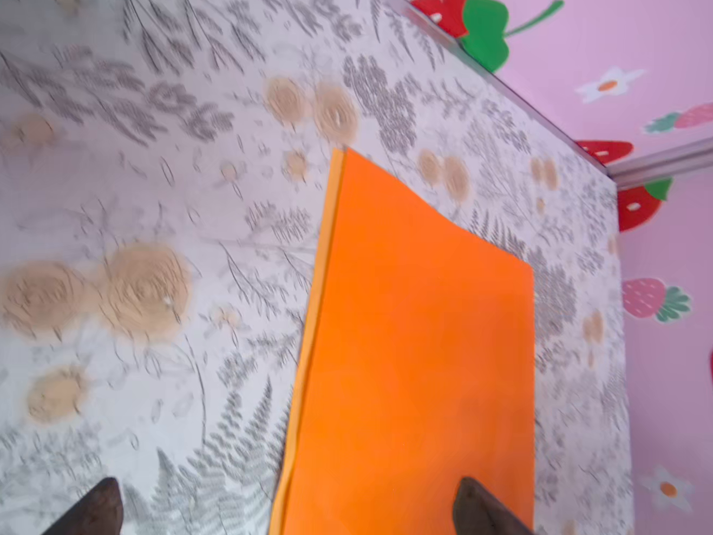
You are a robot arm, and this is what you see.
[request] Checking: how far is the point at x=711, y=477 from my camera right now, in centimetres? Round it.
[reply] 62 centimetres.
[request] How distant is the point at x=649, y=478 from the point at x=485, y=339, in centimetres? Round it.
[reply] 52 centimetres.
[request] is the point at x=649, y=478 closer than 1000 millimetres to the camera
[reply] Yes.
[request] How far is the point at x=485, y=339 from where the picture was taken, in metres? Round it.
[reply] 0.37 metres.
